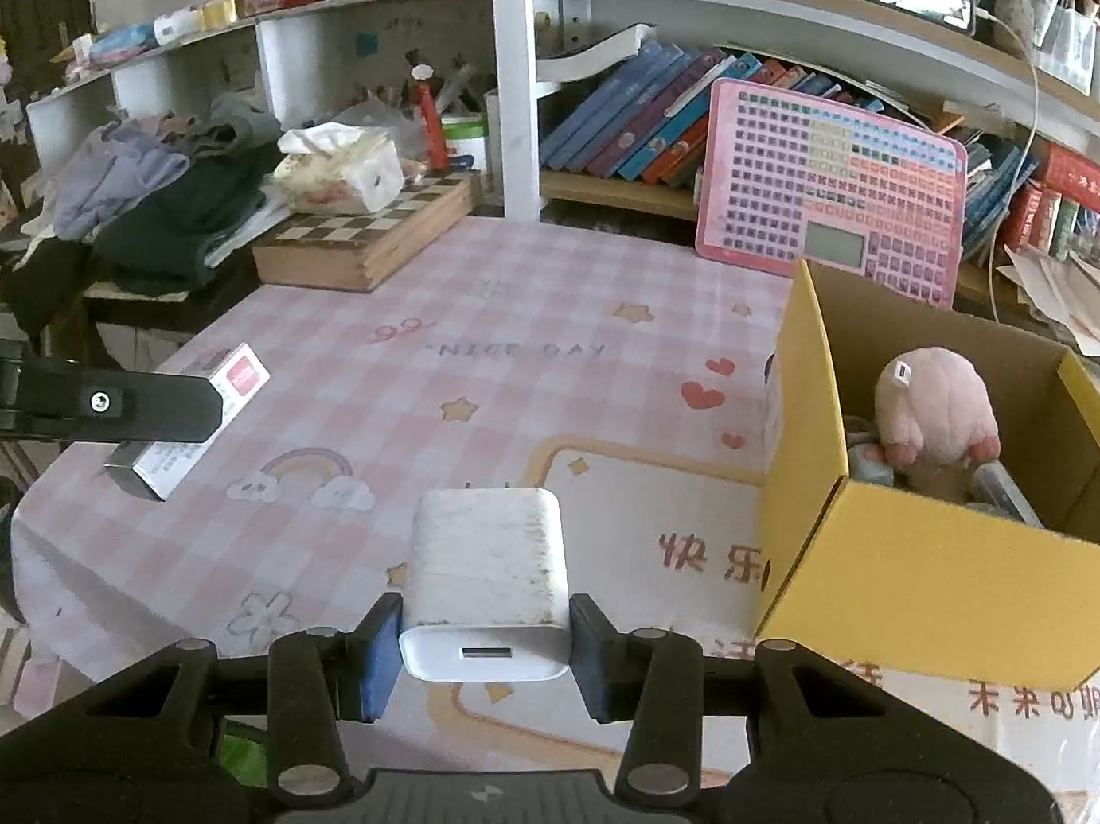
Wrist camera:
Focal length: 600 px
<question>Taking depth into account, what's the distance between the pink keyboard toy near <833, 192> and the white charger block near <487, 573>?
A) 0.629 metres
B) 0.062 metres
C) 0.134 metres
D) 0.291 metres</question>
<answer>A)</answer>
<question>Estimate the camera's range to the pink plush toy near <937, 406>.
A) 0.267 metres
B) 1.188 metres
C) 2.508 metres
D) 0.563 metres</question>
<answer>A)</answer>
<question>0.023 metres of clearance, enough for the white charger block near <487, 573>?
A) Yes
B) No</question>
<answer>B)</answer>
